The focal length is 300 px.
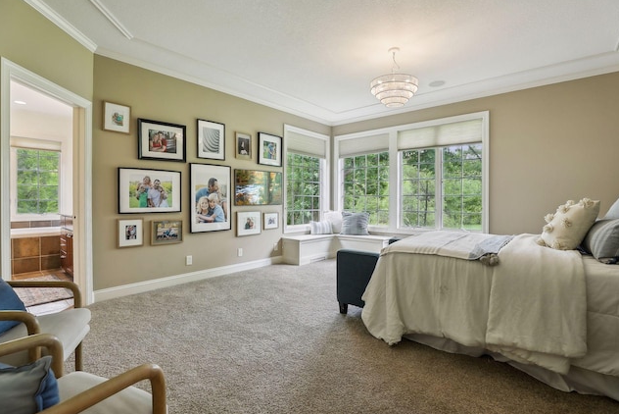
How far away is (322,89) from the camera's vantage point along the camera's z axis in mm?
4559

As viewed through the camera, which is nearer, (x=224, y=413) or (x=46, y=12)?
(x=224, y=413)

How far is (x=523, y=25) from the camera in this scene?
9.30ft

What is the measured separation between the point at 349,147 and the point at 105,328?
5.01m

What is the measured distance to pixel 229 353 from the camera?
7.27ft

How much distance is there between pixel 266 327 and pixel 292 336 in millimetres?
296

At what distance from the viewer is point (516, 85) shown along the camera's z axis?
4217mm

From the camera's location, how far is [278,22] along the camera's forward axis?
9.18ft

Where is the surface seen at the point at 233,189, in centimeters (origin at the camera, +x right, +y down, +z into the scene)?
(-118, -27, 458)

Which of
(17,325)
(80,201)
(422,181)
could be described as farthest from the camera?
(422,181)

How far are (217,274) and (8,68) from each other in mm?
3103

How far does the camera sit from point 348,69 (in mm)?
3812

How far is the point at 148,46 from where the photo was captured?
3266mm

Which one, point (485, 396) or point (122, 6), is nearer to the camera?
point (485, 396)

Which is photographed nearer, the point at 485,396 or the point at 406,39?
the point at 485,396

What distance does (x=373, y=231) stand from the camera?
5.81 meters

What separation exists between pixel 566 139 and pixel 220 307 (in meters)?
4.80

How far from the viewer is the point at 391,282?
237 centimetres

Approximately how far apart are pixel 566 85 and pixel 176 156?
17.1 feet

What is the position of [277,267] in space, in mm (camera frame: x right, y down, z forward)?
(-534, 1005, 4951)

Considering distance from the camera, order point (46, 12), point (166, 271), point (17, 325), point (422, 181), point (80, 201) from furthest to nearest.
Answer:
point (422, 181)
point (166, 271)
point (80, 201)
point (46, 12)
point (17, 325)

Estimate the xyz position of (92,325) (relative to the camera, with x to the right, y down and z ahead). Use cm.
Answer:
(-197, 107, 269)

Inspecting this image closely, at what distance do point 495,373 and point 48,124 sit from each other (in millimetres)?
7391
